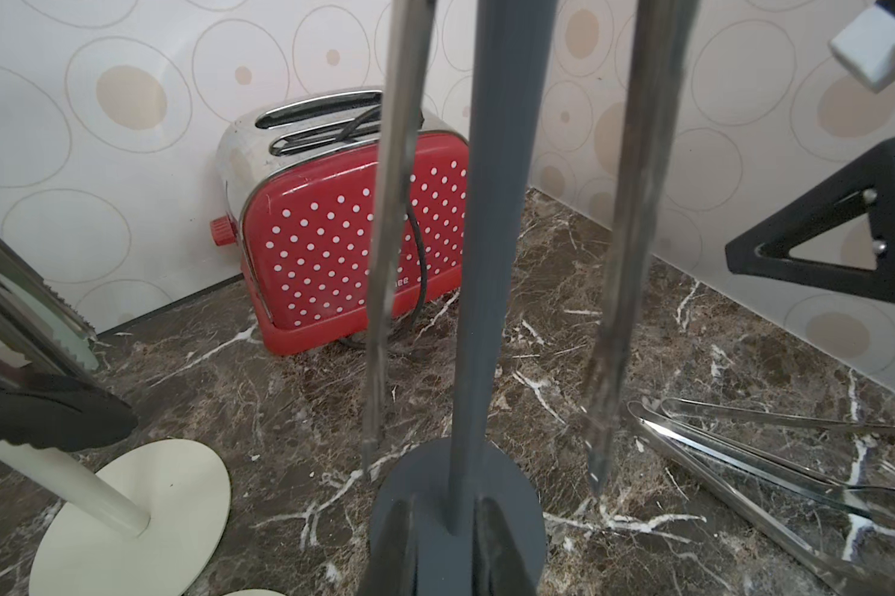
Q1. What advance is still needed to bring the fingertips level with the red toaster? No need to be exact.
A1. 0.31m.

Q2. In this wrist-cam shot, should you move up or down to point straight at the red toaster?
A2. Up.

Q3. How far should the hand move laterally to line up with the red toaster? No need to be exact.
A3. Left 0.13m.

